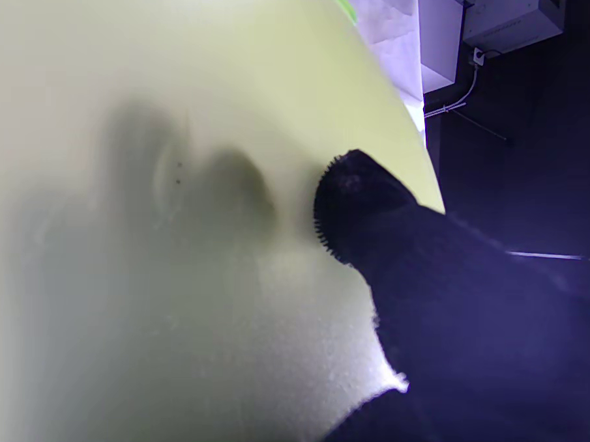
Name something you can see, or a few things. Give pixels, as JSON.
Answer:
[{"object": "sheet", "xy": [98, 243]}]

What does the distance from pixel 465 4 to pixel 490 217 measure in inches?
49.79

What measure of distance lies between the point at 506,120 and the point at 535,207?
1.862ft

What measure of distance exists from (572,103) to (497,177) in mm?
530

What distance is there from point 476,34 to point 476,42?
6.3 cm

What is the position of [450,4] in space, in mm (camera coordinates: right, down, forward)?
(813, -1155, 2012)

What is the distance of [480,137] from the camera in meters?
2.31

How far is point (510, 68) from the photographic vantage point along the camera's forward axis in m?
2.28

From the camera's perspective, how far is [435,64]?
2030 millimetres

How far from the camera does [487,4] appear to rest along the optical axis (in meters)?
2.01

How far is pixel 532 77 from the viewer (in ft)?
7.76

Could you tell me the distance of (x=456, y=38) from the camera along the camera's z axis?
6.853 feet

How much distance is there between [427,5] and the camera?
75.45 inches

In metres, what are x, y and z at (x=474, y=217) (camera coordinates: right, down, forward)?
(1.099, -0.020, 2.379)

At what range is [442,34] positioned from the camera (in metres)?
2.01
